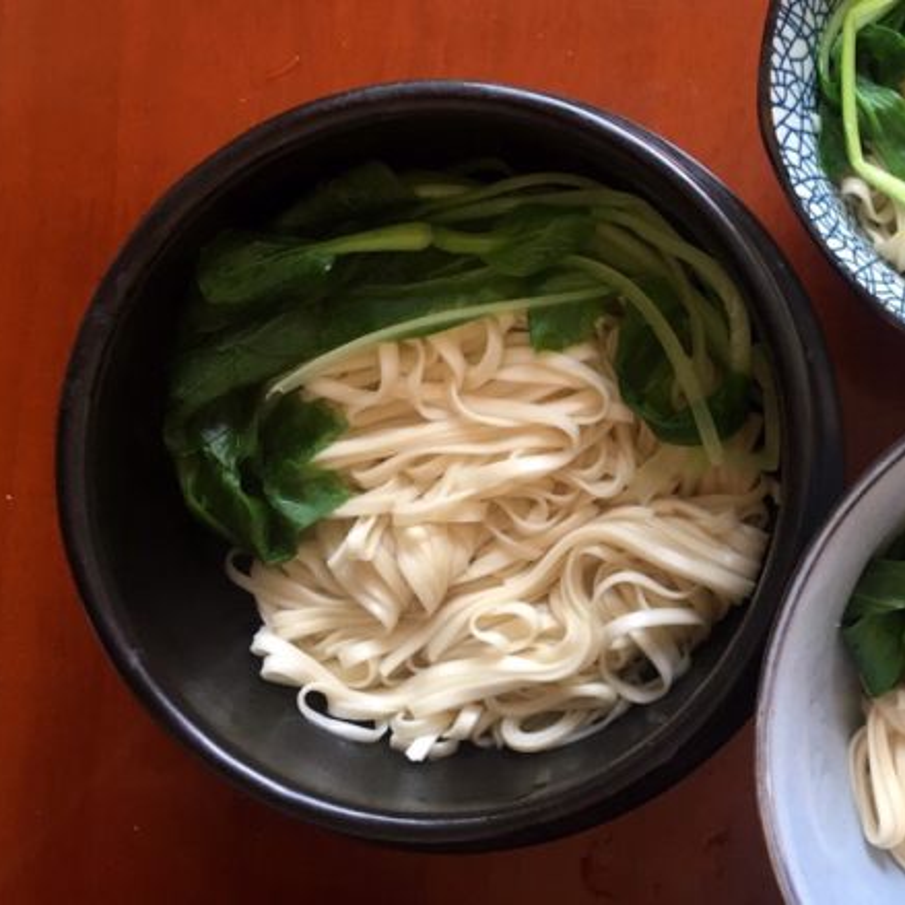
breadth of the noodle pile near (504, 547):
0.135 meters
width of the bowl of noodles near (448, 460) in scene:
0.198 meters
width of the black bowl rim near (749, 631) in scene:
0.183 meters
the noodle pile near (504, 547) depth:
0.592 meters
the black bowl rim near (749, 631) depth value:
0.532 meters
